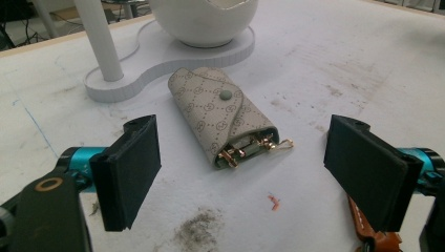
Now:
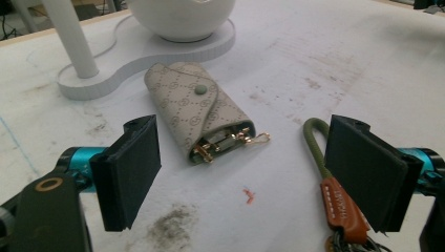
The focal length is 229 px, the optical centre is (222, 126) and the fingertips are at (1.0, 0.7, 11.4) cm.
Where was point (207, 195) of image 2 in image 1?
[232, 200]
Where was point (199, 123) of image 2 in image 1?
[226, 128]
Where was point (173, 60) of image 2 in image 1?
[195, 65]
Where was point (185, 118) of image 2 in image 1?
[211, 122]
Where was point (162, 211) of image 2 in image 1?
[188, 214]
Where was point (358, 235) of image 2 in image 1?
[390, 247]
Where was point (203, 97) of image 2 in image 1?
[228, 102]
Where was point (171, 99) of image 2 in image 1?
[196, 103]
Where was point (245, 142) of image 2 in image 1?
[268, 148]
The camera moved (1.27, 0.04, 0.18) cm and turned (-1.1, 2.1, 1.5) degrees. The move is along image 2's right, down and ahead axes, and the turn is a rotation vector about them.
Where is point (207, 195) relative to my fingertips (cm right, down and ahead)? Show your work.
Same point in image 1: (232, 200)
Lens distortion: small
Corrected for the turn = (232, 200) rotated by (1.1, -2.1, -1.5) degrees = (225, 195)
Parallax in x = 225 - 207 = 18 px
Pixels from centre = 225 - 222 = 3 px
Depth = (focal length × move right - pixels from centre × move ahead) / parallax = (229 × 1.27 - 3 × 0.18) / 18 = (290.83 - 0.54) / 18 = 290.29 / 18 = 16.1 cm
Right of the camera = (x - centre x) × depth / focal length = (207 - 222) × 16.1 / 229 = -1.1 cm
Down from the camera = (y - centre y) × depth / focal length = (195 - 126) × 16.1 / 229 = 4.9 cm
From the fingertips = (right, down, depth) - fingertips = (-1.1, 4.9, 16.1) - (1.0, 0.7, 11.4) = (-2.1, 4.2, 4.7) cm
Between the fingers? no
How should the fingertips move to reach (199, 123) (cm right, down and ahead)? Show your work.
Same point in image 1: (226, 128)
Lens distortion: small
Corrected for the turn = (226, 128) rotated by (1.1, -2.1, -1.5) degrees = (218, 124)
Parallax in x = 218 - 199 = 19 px
Pixels from centre = 218 - 222 = -4 px
Depth = (focal length × move right - pixels from centre × move ahead) / parallax = (229 × 1.27 - (-4) × 0.18) / 19 = (290.83 - (-0.72)) / 19 = 291.55 / 19 = 15.3 cm
Right of the camera = (x - centre x) × depth / focal length = (199 - 222) × 15.3 / 229 = -1.5 cm
Down from the camera = (y - centre y) × depth / focal length = (123 - 126) × 15.3 / 229 = -0.2 cm
From the fingertips = (right, down, depth) - fingertips = (-1.5, -0.2, 15.3) - (1.0, 0.7, 11.4) = (-2.5, -0.9, 3.9) cm
Between the fingers? no
